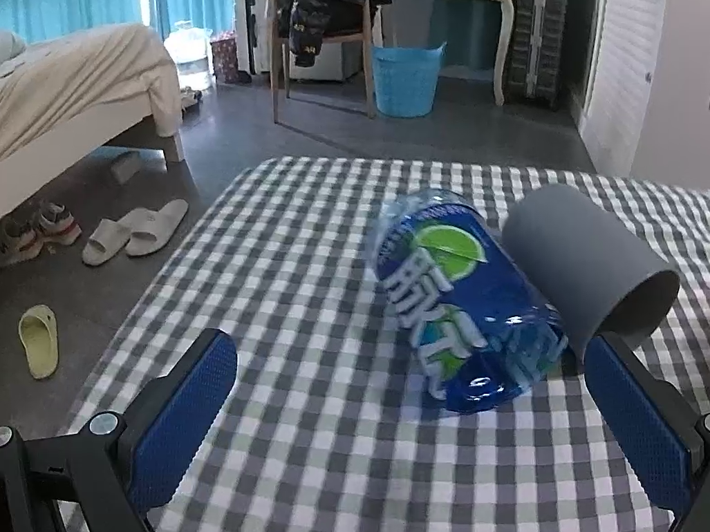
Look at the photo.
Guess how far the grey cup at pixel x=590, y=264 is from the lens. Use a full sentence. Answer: From the lens, the grey cup at pixel x=590, y=264 is about 200 mm away.
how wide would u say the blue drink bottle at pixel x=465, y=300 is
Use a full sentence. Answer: Edge to edge, the blue drink bottle at pixel x=465, y=300 spans 63 mm.
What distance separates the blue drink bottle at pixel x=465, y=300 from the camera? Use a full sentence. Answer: The distance between the camera and the blue drink bottle at pixel x=465, y=300 comes out to 173 mm.
